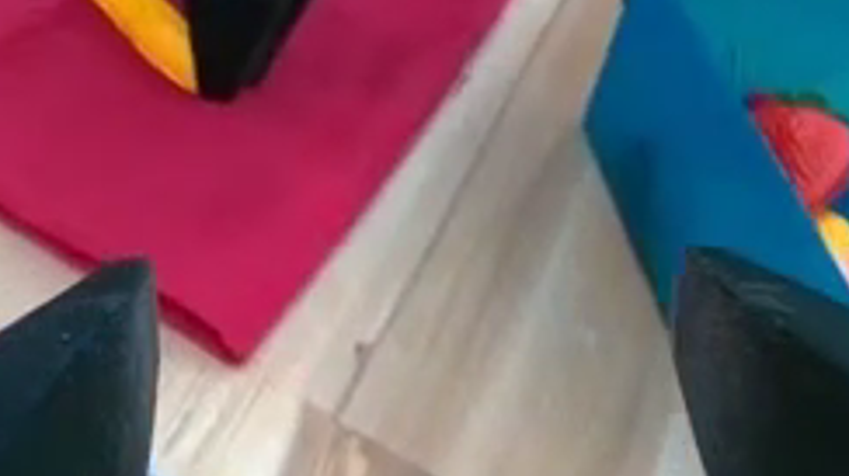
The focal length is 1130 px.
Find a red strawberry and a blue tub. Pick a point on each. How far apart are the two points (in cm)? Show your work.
Red strawberry: at (808, 140), depth ≈ 36.5 cm
Blue tub: at (826, 26), depth ≈ 40.1 cm
Gap across the image ≈ 4.6 cm
Depth gap = 40.1 - 36.5 = 3.6 cm
Straight-line distance = √(gap across the image² + depth gap²) = √(4.6² + 3.6²) = 5.8 cm
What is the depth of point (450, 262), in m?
0.33
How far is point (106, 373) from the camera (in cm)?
8.6
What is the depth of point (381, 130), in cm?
35.5
